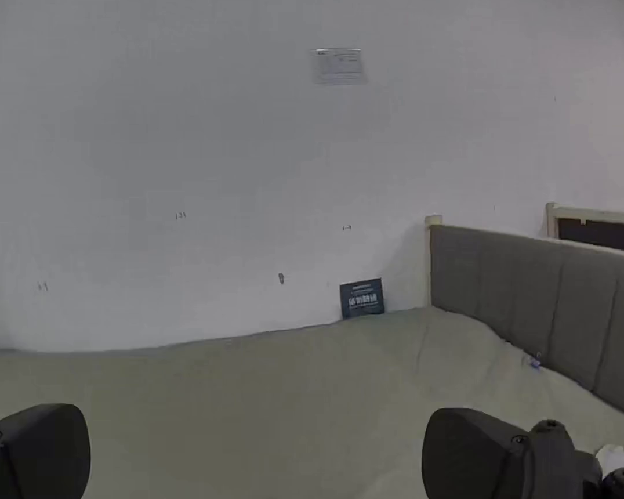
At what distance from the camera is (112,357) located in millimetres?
978

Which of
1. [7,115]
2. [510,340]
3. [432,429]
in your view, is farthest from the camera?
[7,115]

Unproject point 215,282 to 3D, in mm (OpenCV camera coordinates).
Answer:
(-351, 123, 1163)

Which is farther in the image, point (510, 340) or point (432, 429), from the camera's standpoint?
point (510, 340)

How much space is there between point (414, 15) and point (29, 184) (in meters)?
1.79

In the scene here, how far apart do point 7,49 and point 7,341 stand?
1.34 metres

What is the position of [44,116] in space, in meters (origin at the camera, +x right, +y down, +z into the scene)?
(-1.036, -0.545, 0.941)

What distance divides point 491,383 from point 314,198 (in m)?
0.85

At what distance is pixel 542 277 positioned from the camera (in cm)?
68.4

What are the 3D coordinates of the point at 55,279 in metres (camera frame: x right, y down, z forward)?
(-0.998, 0.117, 1.023)

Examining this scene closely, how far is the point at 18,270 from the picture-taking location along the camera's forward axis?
0.98 m

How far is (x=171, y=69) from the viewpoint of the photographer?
1039 mm

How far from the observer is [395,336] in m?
1.01

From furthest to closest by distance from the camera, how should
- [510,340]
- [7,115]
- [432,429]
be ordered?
[7,115] → [510,340] → [432,429]

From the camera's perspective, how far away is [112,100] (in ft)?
3.29

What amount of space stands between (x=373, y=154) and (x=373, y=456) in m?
1.04

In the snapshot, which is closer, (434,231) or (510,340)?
(510,340)

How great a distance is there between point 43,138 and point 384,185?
4.512 ft

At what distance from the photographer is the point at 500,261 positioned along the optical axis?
33.15 inches

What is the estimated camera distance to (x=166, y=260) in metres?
1.12

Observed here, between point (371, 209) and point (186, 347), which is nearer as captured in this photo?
point (186, 347)

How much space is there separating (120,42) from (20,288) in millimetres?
1101

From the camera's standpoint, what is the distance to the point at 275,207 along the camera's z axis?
3.883 ft
